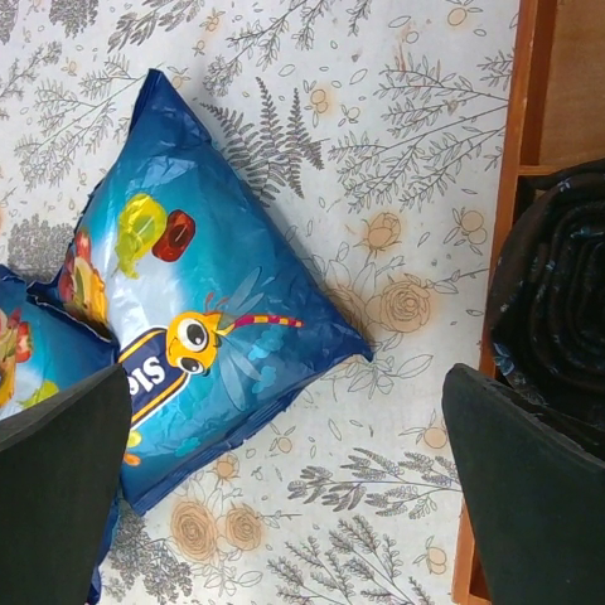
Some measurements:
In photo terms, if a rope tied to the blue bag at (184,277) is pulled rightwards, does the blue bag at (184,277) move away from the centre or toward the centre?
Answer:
Toward the centre.
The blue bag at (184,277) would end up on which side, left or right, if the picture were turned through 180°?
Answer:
Right.
